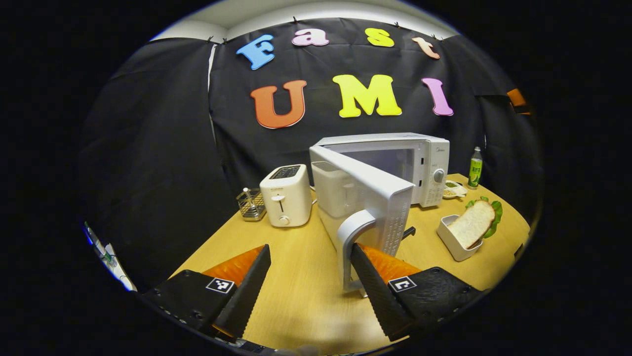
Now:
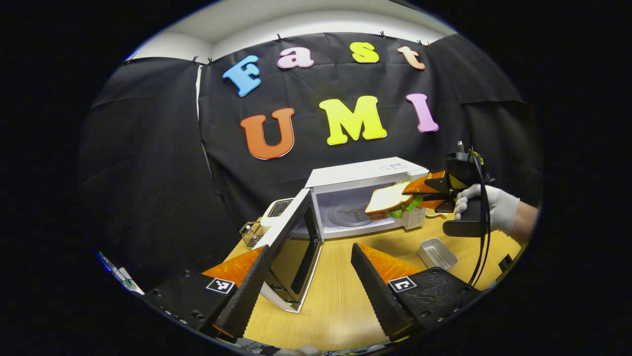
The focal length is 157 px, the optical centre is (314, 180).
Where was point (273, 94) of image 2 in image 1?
[286, 68]
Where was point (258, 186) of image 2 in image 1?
[262, 155]
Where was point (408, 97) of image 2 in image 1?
[423, 80]
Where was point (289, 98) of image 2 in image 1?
[302, 71]
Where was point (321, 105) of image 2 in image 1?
[334, 79]
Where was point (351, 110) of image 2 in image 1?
[366, 85]
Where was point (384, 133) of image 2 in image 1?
[399, 111]
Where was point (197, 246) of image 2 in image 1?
[192, 219]
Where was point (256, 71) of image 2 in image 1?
[271, 48]
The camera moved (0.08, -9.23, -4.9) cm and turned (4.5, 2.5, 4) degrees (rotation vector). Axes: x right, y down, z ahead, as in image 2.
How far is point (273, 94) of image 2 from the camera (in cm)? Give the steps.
Match in image 1: (286, 68)
Lens distortion: too large to triangulate
Estimated depth ≈ 73.2 cm
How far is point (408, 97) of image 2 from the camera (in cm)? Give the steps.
Match in image 1: (423, 80)
Lens distortion: too large to triangulate
Estimated depth ≈ 70.0 cm
